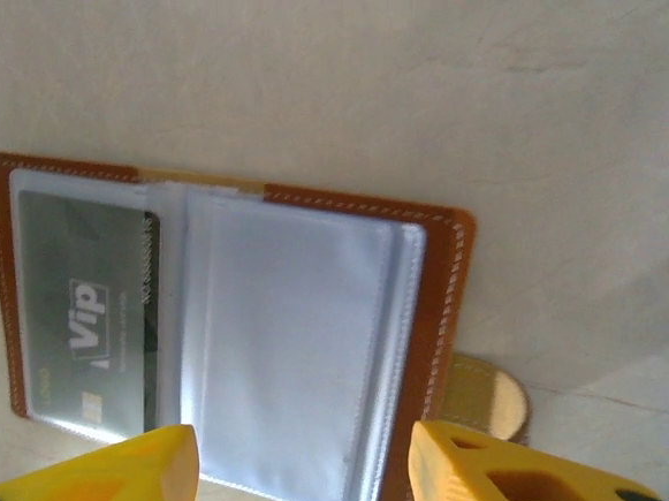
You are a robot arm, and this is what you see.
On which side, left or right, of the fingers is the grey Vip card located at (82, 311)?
Left!
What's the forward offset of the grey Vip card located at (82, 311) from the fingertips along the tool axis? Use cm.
Still 6 cm.
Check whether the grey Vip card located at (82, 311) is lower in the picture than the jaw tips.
No.
